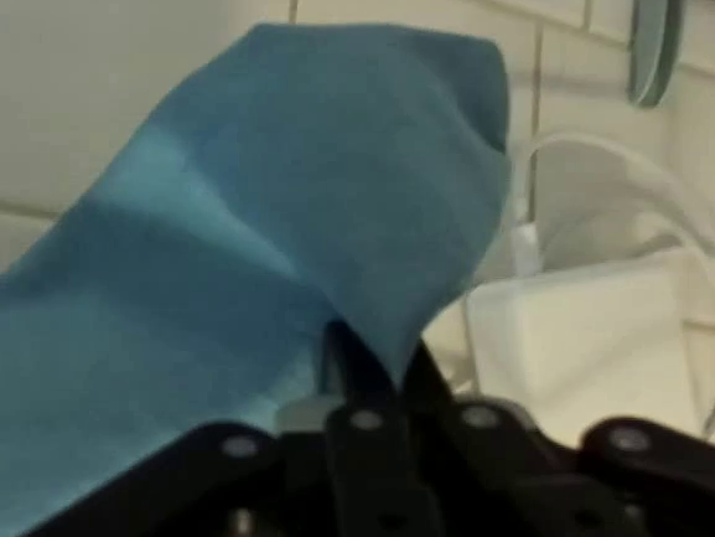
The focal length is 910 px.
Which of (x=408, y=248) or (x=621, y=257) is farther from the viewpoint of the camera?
(x=621, y=257)

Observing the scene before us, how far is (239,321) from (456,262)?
42 millimetres

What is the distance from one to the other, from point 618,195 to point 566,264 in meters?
0.045

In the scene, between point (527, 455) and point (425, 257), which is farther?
point (425, 257)

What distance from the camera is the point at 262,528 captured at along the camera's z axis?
0.120 meters

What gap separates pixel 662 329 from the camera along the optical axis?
336mm

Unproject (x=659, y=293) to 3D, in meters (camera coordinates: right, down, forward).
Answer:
(0.102, 0.009, 0.334)

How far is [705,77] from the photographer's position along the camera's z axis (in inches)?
17.37

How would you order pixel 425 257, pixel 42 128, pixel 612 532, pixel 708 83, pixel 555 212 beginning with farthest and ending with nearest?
pixel 708 83 > pixel 555 212 > pixel 42 128 > pixel 425 257 > pixel 612 532

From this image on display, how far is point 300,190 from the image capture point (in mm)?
165

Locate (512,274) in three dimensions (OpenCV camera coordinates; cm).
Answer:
(5.3, 0.2, 33.4)

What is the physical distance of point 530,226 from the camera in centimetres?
36.3

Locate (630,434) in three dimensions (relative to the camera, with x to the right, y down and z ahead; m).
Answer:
(0.036, 0.022, 0.129)

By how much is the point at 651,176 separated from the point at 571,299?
0.124 m

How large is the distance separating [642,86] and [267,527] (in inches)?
13.06

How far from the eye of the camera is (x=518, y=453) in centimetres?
12.3

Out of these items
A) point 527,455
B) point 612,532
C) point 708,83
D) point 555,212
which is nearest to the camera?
point 612,532

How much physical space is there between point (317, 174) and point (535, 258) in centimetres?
19.8

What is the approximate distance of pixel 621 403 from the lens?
0.328 meters

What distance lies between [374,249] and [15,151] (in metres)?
0.149

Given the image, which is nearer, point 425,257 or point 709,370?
point 425,257

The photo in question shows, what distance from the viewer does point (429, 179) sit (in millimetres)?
166

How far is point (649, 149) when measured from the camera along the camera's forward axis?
0.417 metres
